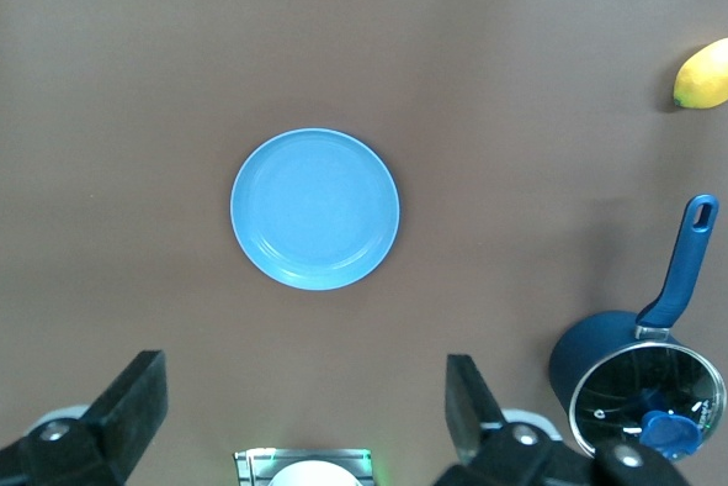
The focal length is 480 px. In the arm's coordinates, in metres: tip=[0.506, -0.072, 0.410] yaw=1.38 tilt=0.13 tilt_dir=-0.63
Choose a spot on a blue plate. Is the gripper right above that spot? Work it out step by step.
Blue plate: pixel (315, 207)
Going straight down, the gripper lands at: (348, 161)
Offset right in the picture ~ -0.040 m
Offset up in the picture ~ -0.057 m
Picture right, in the arm's axes = (cos(yaw), sin(yaw)) = (cos(1.38), sin(1.38)) = (0.190, 0.982)
Picture up, in the arm's axes = (-sin(yaw), cos(yaw)) = (-0.982, 0.190)
Move = offset right * picture right + offset up * picture up = -0.040 * (0.190, 0.982) + (-0.057) * (-0.982, 0.190) = (0.048, -0.050) m
Target = tip + move = (0.506, -0.072) + (0.048, -0.050) = (0.554, -0.122) m
Length of the move = sqrt(0.048**2 + (-0.050)**2) = 0.069 m
Lined up (within 0.02 m)? 0.069 >= 0.02, so no
